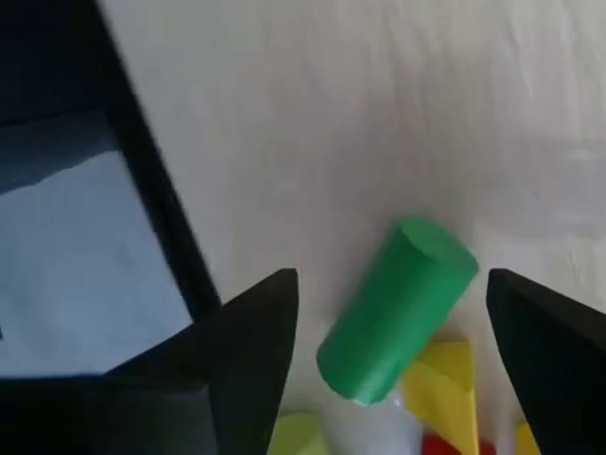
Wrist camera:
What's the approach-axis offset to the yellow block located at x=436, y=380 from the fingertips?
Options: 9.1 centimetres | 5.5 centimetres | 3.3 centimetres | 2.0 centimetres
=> 3.3 centimetres
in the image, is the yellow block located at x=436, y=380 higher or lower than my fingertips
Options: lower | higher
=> lower
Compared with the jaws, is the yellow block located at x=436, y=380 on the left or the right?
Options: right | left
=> right
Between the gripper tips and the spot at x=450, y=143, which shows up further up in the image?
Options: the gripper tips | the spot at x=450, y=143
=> the spot at x=450, y=143
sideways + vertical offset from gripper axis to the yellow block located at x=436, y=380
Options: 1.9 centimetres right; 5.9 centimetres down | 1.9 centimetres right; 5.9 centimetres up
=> 1.9 centimetres right; 5.9 centimetres down
